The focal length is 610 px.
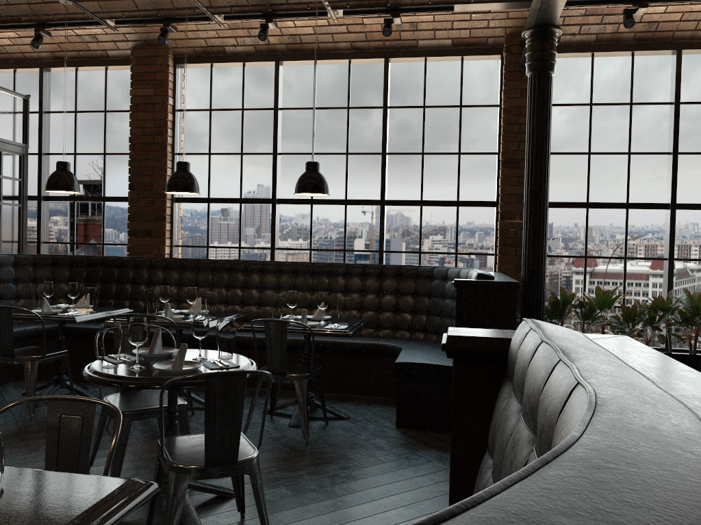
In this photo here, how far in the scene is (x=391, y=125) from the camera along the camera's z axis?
6.64 meters

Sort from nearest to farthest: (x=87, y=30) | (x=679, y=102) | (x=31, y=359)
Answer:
1. (x=31, y=359)
2. (x=679, y=102)
3. (x=87, y=30)

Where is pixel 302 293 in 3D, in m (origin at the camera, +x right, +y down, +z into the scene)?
(-0.49, 0.32, 6.21)

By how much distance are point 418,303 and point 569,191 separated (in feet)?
6.65

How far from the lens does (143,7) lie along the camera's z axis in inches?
222

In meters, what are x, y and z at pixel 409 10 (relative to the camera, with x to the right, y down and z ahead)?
(0.52, -2.22, 5.35)

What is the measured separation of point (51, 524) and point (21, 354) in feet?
13.1

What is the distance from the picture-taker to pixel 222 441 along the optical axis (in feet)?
8.09

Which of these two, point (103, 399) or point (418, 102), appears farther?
point (418, 102)

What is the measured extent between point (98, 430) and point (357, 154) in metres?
4.13

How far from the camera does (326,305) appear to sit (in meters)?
4.82

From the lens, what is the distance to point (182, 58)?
22.8 ft

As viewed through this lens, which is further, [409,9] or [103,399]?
[409,9]

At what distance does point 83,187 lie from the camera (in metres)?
7.30

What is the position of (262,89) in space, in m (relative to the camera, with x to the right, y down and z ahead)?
(-1.00, -1.96, 6.89)

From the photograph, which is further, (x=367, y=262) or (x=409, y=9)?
(x=367, y=262)

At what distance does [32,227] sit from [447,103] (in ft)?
17.0

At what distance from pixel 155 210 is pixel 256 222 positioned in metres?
1.15

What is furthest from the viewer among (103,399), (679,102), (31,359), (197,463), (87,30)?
(87,30)

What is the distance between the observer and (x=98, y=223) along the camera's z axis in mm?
7271

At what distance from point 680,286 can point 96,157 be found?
262 inches

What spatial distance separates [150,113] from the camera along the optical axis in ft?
22.6

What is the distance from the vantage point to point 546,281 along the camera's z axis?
21.0ft
